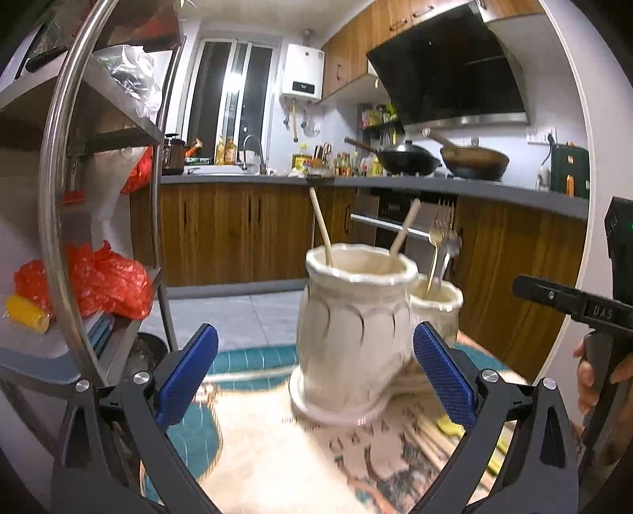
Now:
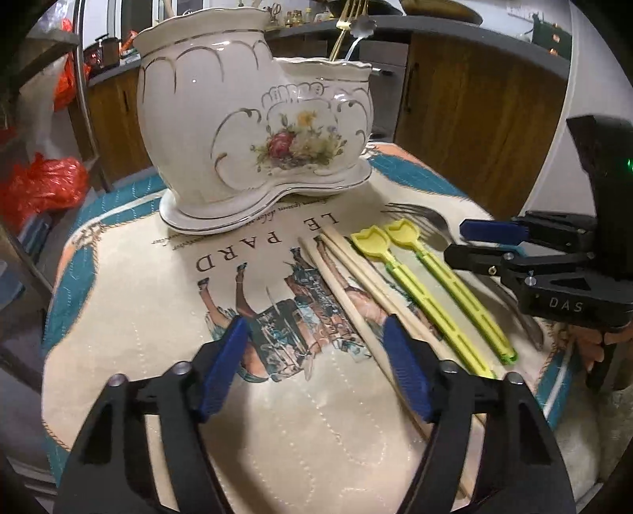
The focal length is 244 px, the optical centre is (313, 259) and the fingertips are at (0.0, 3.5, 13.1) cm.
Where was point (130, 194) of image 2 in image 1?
[244, 364]
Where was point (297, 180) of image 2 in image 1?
[402, 385]
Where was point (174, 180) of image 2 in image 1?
[329, 390]
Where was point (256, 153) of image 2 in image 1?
[392, 377]
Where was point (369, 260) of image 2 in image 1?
[449, 437]
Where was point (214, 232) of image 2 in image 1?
[347, 424]
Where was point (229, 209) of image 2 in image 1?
[358, 409]
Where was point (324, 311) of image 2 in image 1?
[427, 473]
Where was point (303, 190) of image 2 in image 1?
[403, 391]
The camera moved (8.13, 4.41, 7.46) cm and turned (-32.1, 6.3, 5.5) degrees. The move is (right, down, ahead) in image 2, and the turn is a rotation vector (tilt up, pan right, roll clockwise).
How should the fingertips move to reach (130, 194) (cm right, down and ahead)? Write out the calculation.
Same point in image 1: (244, 364)
Lens distortion: too large to triangulate
Estimated depth ≈ 18.7 cm
Right of the camera ≈ -18.3 cm
Down from the camera ≈ -6.5 cm
Offset = (right, down, depth) - fingertips = (-18.3, -6.5, 18.7) - (0.0, 3.5, 13.1) = (-18.3, -10.0, 5.6) cm
Between the fingers? no
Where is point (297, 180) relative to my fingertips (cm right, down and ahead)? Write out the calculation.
Same point in image 1: (402, 385)
Lens distortion: too large to triangulate
Estimated depth ≈ 17.9 cm
Right of the camera ≈ -1.2 cm
Down from the camera ≈ -6.0 cm
Offset = (right, down, depth) - fingertips = (-1.2, -6.0, 17.9) - (0.0, 3.5, 13.1) = (-1.2, -9.5, 4.8) cm
Between the fingers? no
